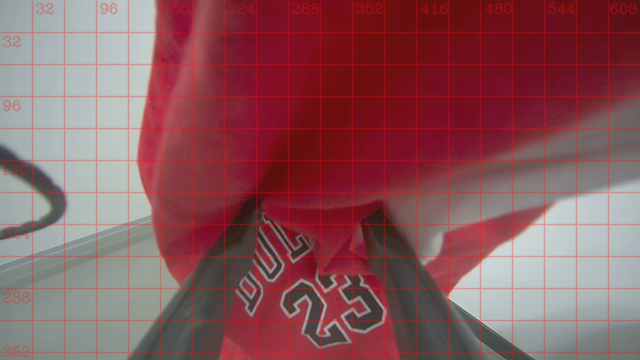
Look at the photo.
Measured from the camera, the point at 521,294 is 49.5 cm away.
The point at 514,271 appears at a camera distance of 49.3 cm.
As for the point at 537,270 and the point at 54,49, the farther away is the point at 537,270.
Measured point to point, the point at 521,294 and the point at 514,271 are 5.0 cm apart.
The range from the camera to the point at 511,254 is 49.1 cm.
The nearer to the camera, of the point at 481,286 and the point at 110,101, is the point at 110,101.
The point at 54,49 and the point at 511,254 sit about 89.2 cm from each other.
